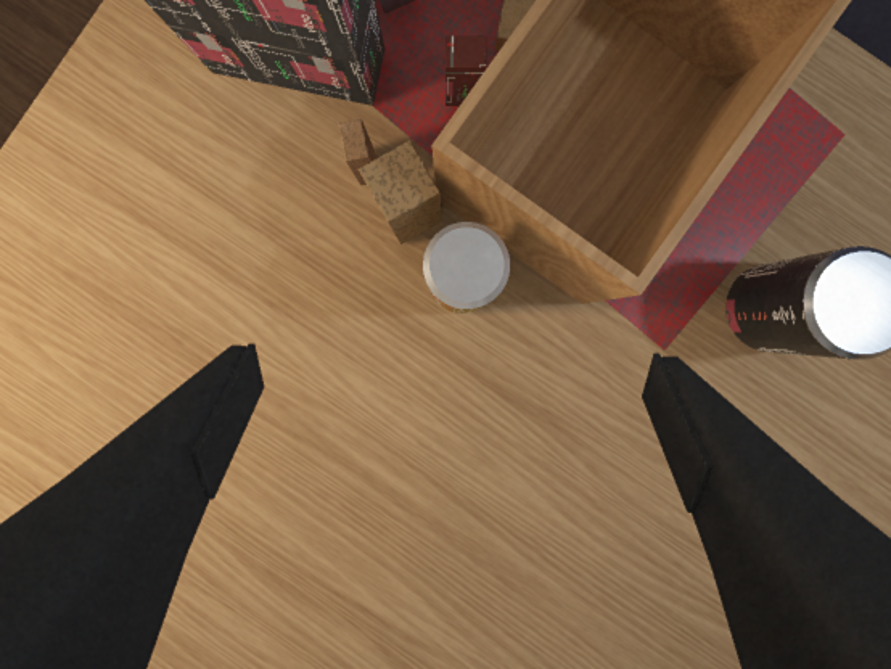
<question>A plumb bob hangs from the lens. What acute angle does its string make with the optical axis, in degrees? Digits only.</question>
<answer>1</answer>
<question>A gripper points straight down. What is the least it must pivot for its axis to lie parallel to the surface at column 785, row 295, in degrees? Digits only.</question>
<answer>0</answer>
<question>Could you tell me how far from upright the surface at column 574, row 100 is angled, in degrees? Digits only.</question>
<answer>90</answer>
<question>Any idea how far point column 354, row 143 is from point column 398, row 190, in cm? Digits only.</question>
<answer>6.2</answer>
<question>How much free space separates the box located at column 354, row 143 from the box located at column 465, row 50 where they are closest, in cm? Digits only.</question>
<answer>7.0</answer>
